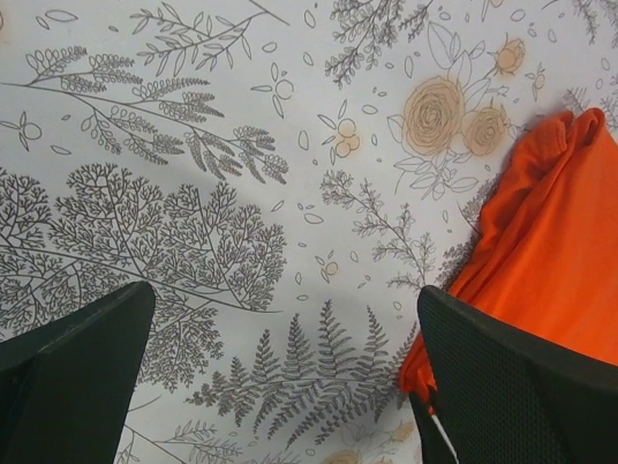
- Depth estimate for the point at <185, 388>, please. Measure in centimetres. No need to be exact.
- Along the camera's viewing axis, the point at <185, 388> is 22 centimetres out.
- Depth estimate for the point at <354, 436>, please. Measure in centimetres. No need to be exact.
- Along the camera's viewing axis, the point at <354, 436> is 30 centimetres out.
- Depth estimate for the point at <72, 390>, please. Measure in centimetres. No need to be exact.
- Along the camera's viewing axis, the point at <72, 390> is 9 centimetres out.
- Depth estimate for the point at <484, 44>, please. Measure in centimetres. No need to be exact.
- Along the camera's viewing axis, the point at <484, 44> is 23 centimetres out.
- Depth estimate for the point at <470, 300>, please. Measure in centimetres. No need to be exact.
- Along the camera's viewing axis, the point at <470, 300> is 28 centimetres out.
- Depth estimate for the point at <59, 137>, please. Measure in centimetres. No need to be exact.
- Along the camera's viewing axis, the point at <59, 137> is 16 centimetres out.
